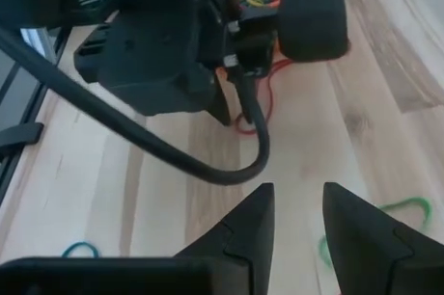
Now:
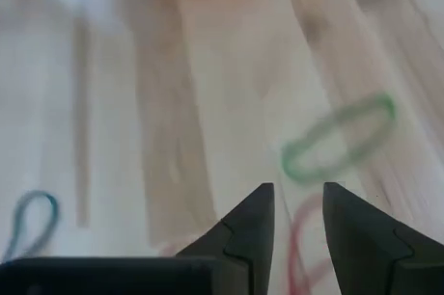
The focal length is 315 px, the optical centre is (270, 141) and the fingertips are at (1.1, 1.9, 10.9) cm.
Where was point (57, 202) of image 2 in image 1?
[98, 253]
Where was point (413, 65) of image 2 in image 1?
out of view
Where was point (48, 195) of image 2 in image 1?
[92, 246]
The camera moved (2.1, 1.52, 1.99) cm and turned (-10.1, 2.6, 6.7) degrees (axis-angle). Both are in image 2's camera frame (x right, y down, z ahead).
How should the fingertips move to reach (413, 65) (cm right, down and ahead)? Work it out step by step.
In image 1: out of view, so can't triangulate
Estimated depth: about 19.5 cm
Right of the camera: about 9.0 cm
Down from the camera: about -4.8 cm
From the fingertips = (right, down, depth) - fingertips = (9.0, -4.8, 19.5) - (1.1, 1.9, 10.9) = (7.9, -6.7, 8.6) cm
Between the fingers? no
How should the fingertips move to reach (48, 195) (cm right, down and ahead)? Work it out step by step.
In image 1: (92, 246)
Lens distortion: small
Without the rotation = (92, 246) rotated by (10.1, -2.6, -6.7) degrees = (92, 209)
Shift in x = 92 - 48 = 44 px
Pixels from centre = 92 - 270 = -178 px
Depth = (focal length * move right - pixels from centre * move ahead) / shift = (315 * 2.1 - (-178) * 1.99) / 44 = (661.5 - (-354.22)) / 44 = 1015.72 / 44 = 23.1 cm
Right of the camera: about -16.5 cm
Down from the camera: about 4.0 cm
From the fingertips = (right, down, depth) - fingertips = (-16.5, 4.0, 23.1) - (1.1, 1.9, 10.9) = (-17.6, 2.1, 12.2) cm
Between the fingers? no
